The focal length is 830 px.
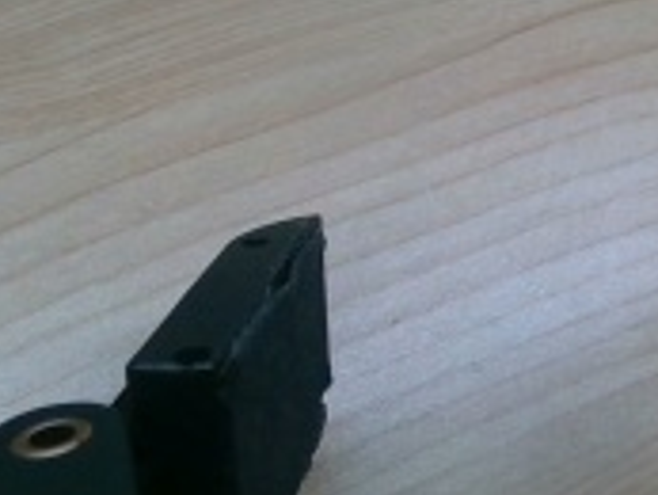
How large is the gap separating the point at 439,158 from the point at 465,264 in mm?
22

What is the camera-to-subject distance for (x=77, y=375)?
0.403ft

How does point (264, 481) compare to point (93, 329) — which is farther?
point (93, 329)

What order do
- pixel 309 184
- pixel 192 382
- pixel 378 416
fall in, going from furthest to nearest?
pixel 309 184, pixel 378 416, pixel 192 382

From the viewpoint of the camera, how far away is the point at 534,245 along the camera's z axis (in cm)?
13.6

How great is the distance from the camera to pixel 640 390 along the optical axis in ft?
0.399

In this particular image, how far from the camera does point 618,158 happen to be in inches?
5.80

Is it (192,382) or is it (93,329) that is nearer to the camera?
(192,382)

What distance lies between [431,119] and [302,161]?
0.084 ft

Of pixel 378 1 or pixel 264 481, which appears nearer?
pixel 264 481

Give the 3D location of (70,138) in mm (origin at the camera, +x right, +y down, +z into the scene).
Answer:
(-42, -18, 146)

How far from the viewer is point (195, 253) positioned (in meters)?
0.134

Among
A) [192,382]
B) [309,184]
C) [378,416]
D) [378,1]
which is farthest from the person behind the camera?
[378,1]

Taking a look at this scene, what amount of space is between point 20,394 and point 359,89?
7.6 cm

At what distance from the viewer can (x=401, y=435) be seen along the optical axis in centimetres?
11.8

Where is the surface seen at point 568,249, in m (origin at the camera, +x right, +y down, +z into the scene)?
(0.041, 0.000, 0.136)

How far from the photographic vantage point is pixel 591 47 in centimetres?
16.4

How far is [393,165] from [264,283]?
6.7 centimetres

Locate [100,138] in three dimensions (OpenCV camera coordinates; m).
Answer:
(-0.037, -0.018, 0.146)

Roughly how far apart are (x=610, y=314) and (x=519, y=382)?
0.067 ft

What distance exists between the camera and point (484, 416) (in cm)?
11.9

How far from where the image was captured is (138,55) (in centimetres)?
15.8

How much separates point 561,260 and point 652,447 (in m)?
0.034
